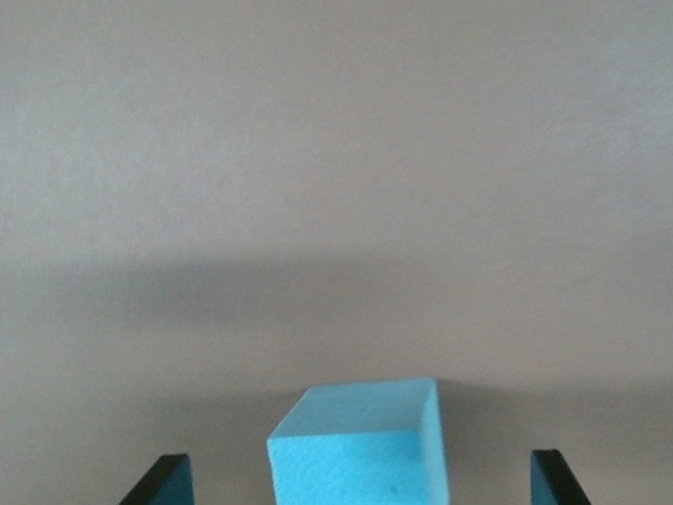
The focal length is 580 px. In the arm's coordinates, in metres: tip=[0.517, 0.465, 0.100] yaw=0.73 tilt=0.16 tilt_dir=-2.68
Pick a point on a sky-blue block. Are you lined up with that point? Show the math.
Sky-blue block: at (356, 455)
Going straight down, the gripper lands at: (409, 361)
Error right in the image: about -0.011 m
Error up in the image: about -0.018 m
Image right, in the arm's axes = (cos(yaw), sin(yaw)) = (cos(0.73), sin(0.73)) = (0.745, 0.667)
Image up, in the arm's axes = (-sin(yaw), cos(yaw)) = (-0.667, 0.745)
Move = error right * image right + error up * image up = -0.011 * (0.745, 0.667) + (-0.018) * (-0.667, 0.745) = (0.004, -0.021) m
Target = tip + move = (0.517, 0.465) + (0.004, -0.021) = (0.521, 0.444) m
Distance to move = sqrt(0.004^2 + (-0.021)^2) = 0.021 m
Lined up (within 0.02 m)? 0.021 >= 0.02, so no
